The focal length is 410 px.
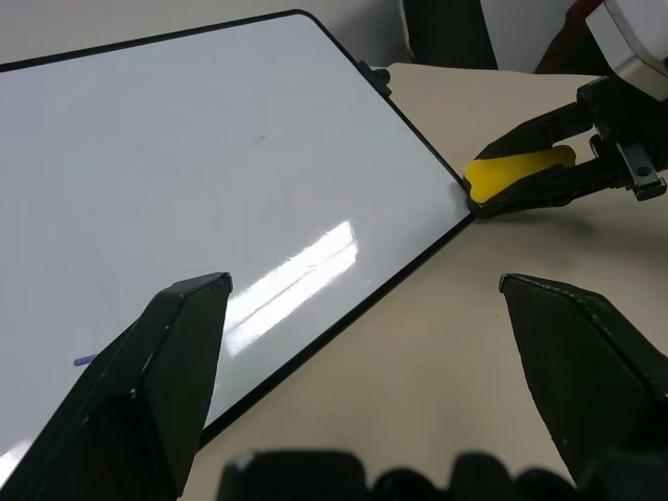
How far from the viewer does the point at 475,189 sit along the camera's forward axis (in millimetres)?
258

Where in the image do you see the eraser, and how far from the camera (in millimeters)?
[517,173], 253 millimeters

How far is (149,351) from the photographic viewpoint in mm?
64

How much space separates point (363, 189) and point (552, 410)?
17.5cm

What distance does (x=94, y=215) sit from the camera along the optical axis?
0.178m

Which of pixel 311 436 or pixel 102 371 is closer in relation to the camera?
pixel 102 371

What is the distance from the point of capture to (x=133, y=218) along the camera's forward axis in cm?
18.4

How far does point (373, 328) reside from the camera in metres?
0.213

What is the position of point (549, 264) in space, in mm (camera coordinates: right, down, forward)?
(130, 7, 248)

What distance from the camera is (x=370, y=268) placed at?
0.709 ft

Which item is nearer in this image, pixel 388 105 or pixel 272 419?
pixel 272 419

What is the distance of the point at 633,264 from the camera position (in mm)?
242

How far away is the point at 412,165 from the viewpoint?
263mm

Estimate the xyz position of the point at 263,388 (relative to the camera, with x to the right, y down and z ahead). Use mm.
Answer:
(-30, 57, 172)

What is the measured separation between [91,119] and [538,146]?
9.81 inches

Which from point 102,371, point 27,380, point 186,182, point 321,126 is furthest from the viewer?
point 321,126

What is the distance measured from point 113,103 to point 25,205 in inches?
2.71

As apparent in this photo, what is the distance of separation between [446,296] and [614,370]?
0.165 m
